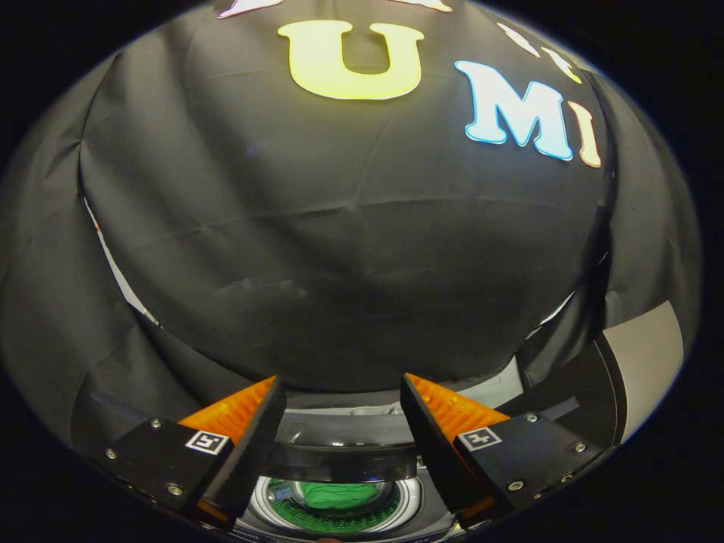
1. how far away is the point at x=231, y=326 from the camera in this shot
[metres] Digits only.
0.583
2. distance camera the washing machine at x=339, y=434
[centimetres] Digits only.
25.5
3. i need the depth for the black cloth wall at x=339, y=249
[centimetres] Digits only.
56.6
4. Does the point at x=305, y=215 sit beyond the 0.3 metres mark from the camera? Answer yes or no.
Yes
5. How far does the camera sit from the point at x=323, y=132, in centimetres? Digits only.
41.4
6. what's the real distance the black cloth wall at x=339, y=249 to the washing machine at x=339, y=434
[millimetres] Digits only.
434
